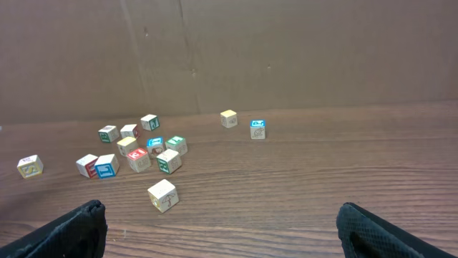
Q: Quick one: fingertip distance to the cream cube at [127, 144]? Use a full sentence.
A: Measured from the fingertips, the cream cube at [127, 144] is 42.9 cm away.
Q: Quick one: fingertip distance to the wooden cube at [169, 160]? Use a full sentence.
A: Measured from the fingertips, the wooden cube at [169, 160] is 32.8 cm away.
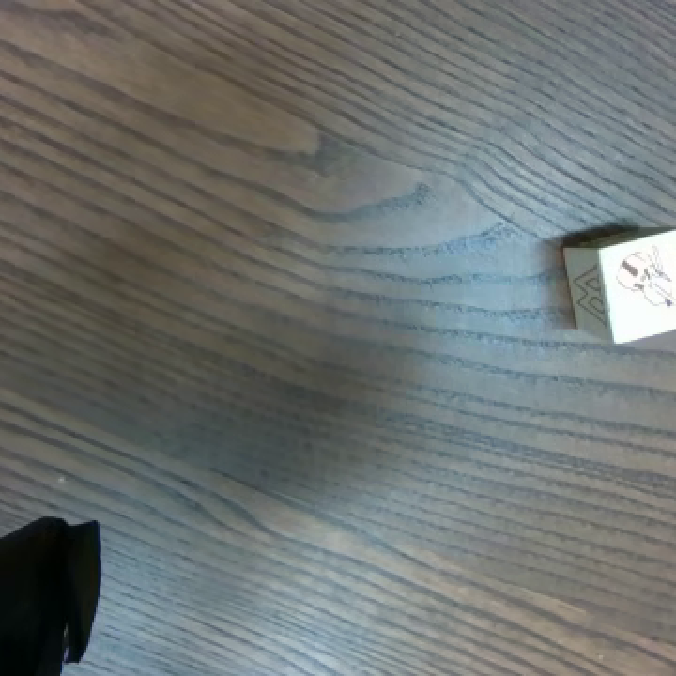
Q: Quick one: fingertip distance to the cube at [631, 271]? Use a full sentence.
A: Measured from the fingertips, the cube at [631, 271] is 13.3 cm away.
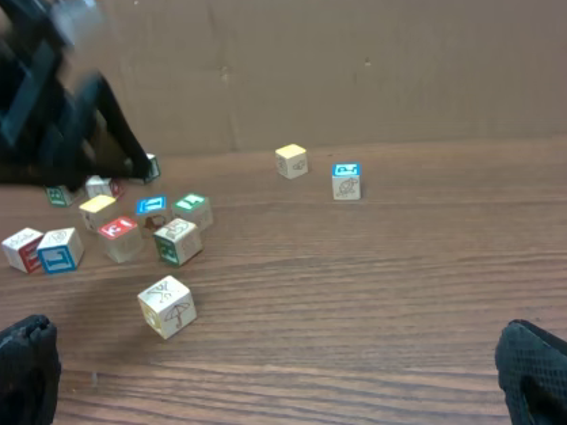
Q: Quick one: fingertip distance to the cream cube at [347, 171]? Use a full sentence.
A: Measured from the fingertips, the cream cube at [347, 171] is 39.3 cm away.
